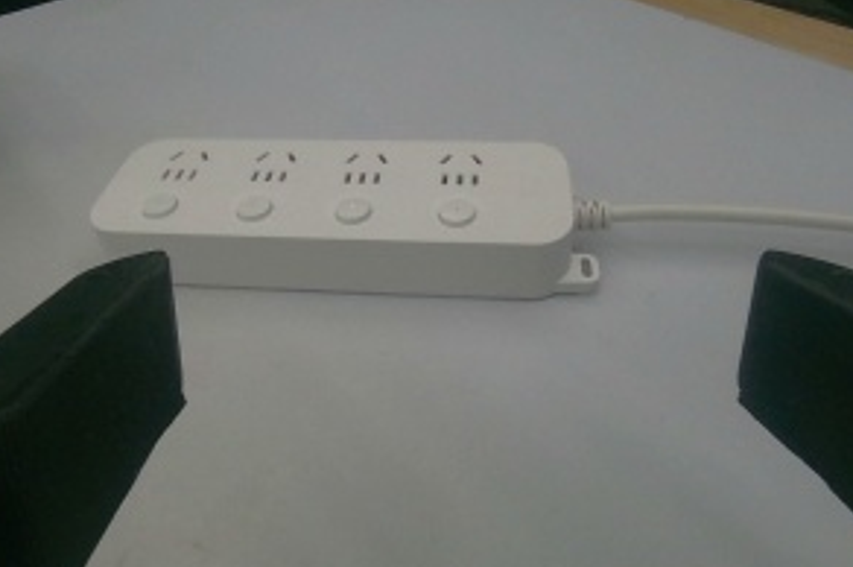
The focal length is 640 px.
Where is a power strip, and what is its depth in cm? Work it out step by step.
Pixel: (410, 217)
Edge pixels: (91, 213), (573, 221)
Size in the image = √((573 − 91)² + (221 − 213)²) = 482 px
Actual size ≈ 19.9 cm
Distance = focal length × actual size / size in the image = 640 × 19.9 / 482 = 26.4 cm
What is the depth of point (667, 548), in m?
0.186
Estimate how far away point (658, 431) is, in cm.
21.3
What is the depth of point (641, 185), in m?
0.307
